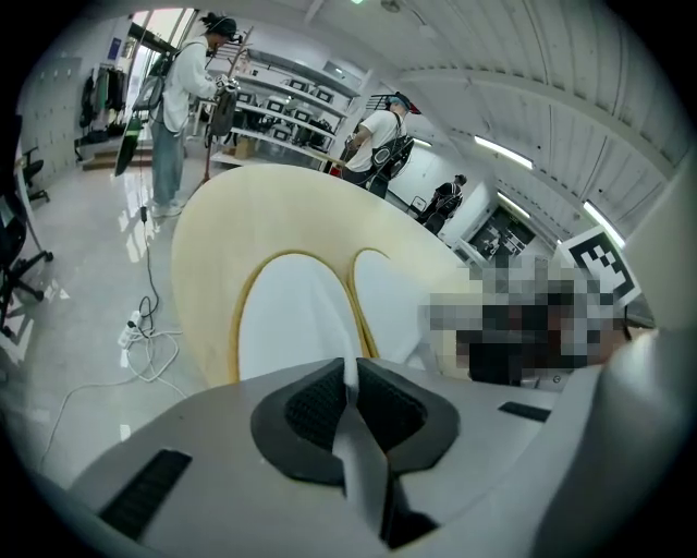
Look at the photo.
1. Need depth of the spot at (x=260, y=215) from the camera. [meters]
~0.23m.
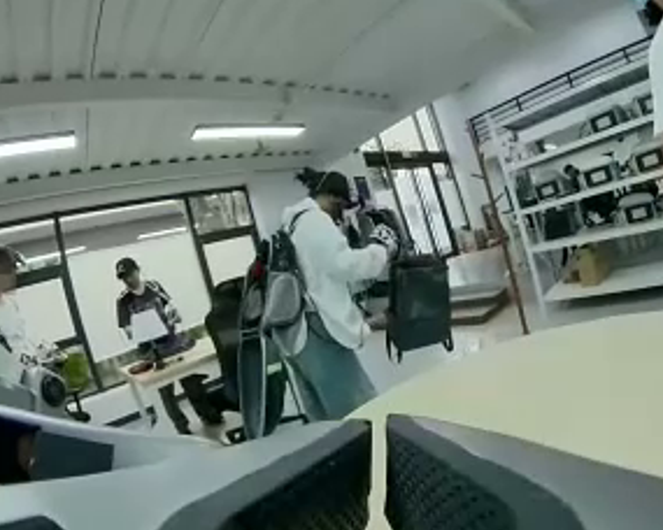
2. Need depth of the spot at (x=161, y=175) from the camera. [meters]
~4.33m.
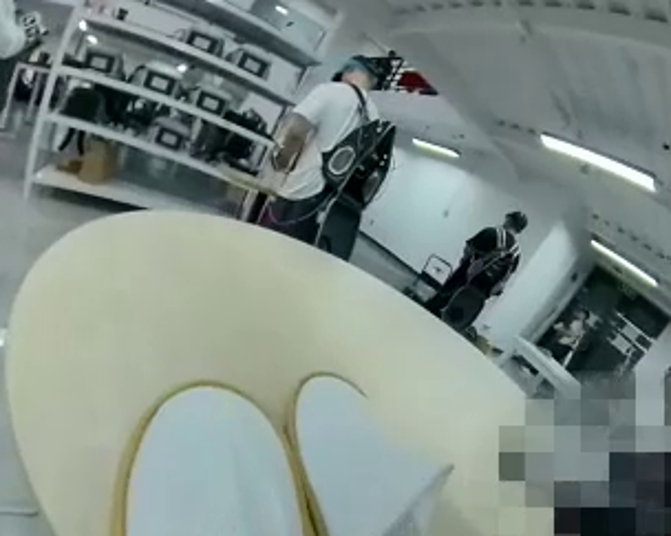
3. Need depth of the spot at (x=148, y=342) from the camera. [meters]
~0.24m.
